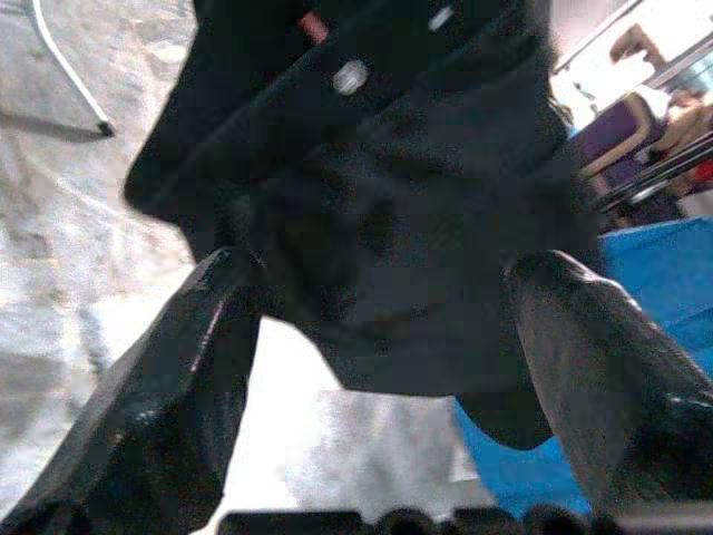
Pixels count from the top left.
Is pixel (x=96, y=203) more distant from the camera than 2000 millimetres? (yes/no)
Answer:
No
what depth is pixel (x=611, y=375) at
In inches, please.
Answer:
Around 2.6 inches
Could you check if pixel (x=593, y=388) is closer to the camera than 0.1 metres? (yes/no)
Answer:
Yes
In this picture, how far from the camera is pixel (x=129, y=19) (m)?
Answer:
Around 1.161 metres
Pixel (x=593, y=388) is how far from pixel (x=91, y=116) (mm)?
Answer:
Around 1152 millimetres
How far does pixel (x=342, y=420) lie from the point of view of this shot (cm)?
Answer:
Around 101.6 centimetres
